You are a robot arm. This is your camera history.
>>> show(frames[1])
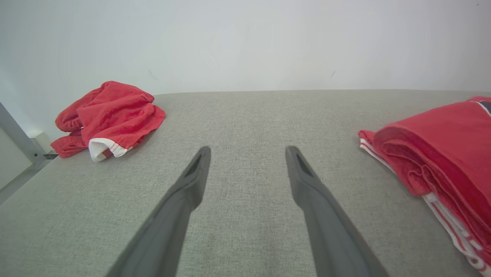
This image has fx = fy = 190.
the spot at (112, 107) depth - 308 millimetres.
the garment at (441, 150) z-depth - 169 millimetres.
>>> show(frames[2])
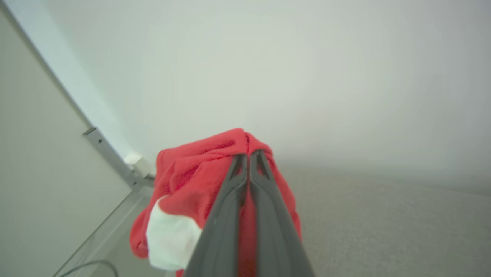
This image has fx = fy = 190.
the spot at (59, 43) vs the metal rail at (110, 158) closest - The spot at (59, 43).
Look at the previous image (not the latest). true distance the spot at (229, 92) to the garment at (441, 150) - 395 millimetres.
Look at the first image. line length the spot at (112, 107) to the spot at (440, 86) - 932 millimetres.
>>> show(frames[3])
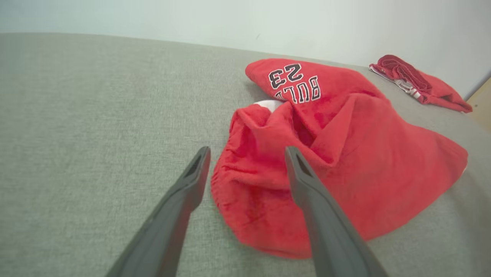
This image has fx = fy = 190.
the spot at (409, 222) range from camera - 179 millimetres.
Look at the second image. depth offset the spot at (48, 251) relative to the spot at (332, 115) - 142 millimetres.
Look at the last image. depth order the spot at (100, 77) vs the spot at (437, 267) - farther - The spot at (100, 77).
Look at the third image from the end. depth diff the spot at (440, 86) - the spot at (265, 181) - 362 millimetres.
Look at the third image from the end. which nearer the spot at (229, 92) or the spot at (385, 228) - The spot at (385, 228).
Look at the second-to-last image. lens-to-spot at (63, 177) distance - 535 millimetres.
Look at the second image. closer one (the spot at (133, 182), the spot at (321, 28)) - The spot at (321, 28).
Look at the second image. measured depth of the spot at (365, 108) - 337 millimetres.
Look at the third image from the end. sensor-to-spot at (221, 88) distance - 620 millimetres.
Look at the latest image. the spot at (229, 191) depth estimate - 137 millimetres.
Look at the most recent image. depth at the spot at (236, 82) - 265 millimetres.
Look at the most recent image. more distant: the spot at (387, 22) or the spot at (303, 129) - The spot at (387, 22).
